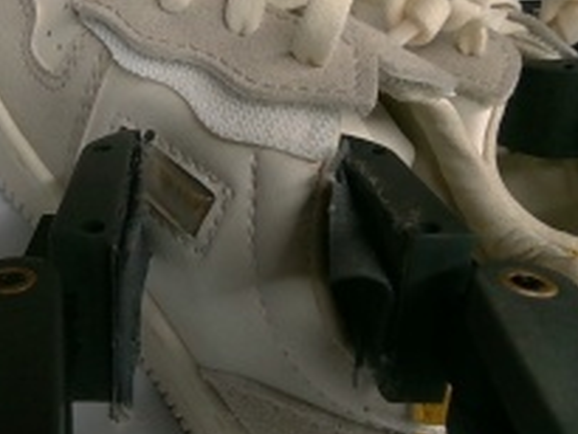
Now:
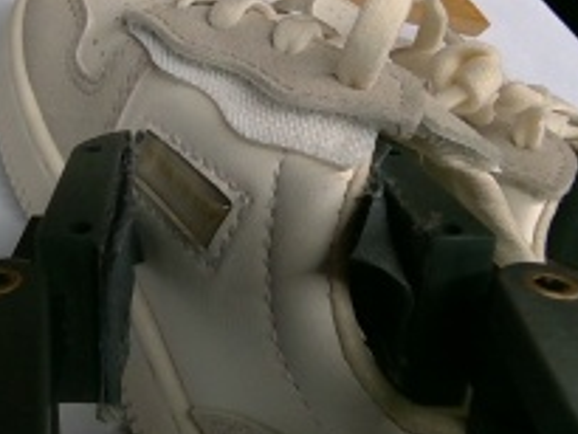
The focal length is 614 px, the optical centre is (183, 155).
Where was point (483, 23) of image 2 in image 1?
out of view
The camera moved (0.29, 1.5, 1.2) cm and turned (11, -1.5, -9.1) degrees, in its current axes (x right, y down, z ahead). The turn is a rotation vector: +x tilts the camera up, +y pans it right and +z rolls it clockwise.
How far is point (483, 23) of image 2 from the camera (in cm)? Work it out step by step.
In image 1: out of view, so can't triangulate
Depth by eye ~ 34.6 cm
